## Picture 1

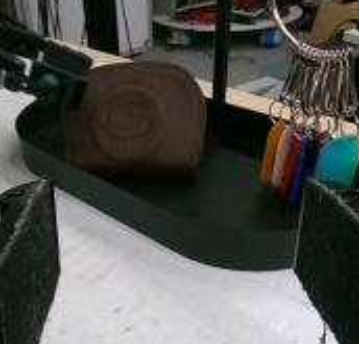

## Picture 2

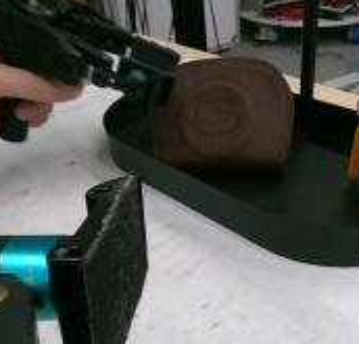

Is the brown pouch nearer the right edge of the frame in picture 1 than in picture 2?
no
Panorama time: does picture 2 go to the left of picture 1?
yes
